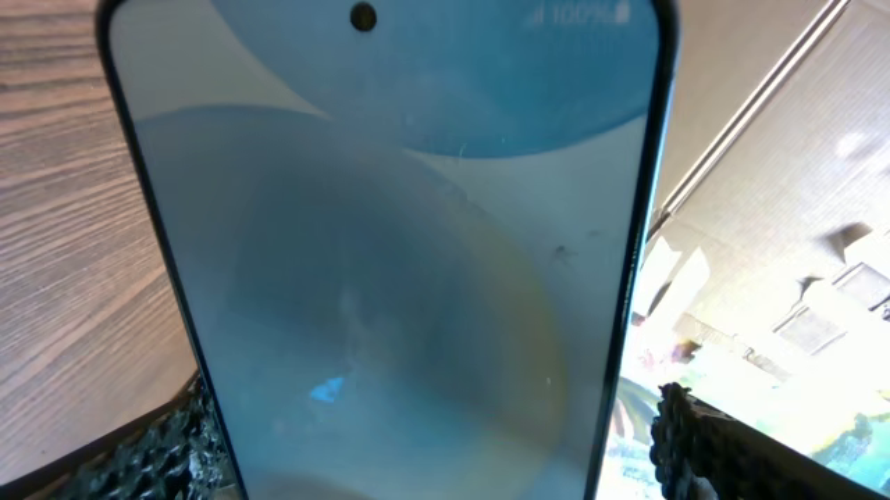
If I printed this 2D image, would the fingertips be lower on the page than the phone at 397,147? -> yes
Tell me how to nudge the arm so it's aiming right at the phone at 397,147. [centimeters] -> 0.6 to the left, then 5.8 up
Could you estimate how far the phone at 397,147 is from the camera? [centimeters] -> 6.2
